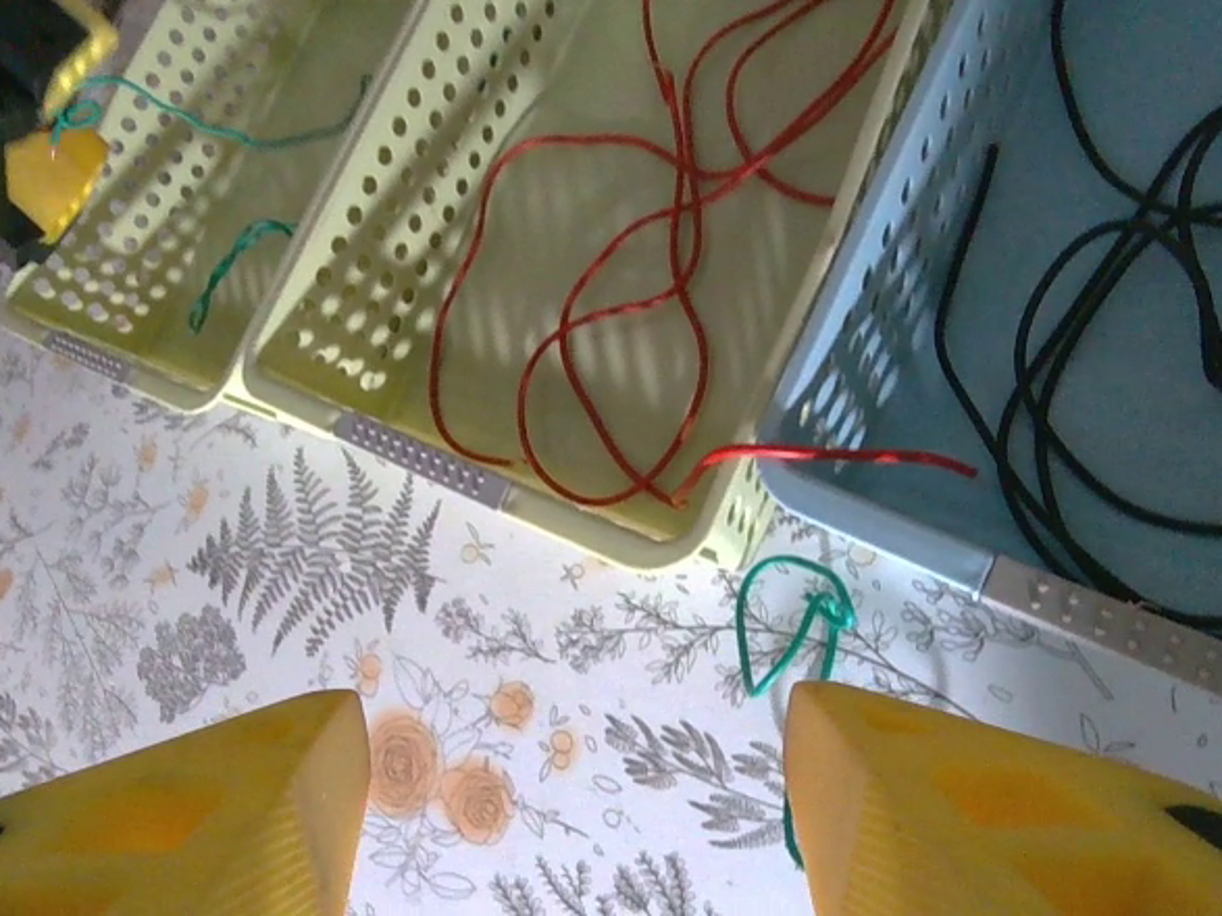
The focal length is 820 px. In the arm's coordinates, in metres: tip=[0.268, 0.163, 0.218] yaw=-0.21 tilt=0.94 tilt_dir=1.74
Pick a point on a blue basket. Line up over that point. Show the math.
Blue basket: at (862, 379)
Spot straight below the gripper: (852, 747)
Offset right in the image ≈ 0.025 m
Offset up in the image ≈ 0.109 m
Image right, in the arm's axes = (cos(yaw), sin(yaw)) = (cos(-0.21), sin(-0.21)) = (0.978, -0.208)
Image up, in the arm's axes = (-sin(yaw), cos(yaw)) = (0.208, 0.978)
Move = offset right × image right + offset up × image up = 0.025 × (0.978, -0.208) + 0.109 × (0.208, 0.978) = (0.047, 0.101) m
Target = tip + move = (0.268, 0.163) + (0.047, 0.101) = (0.315, 0.264) m
Length of the move = √(0.047² + 0.101²) = 0.111 m
Already lined up (within 0.02 m)? 0.111 ≥ 0.02, so no
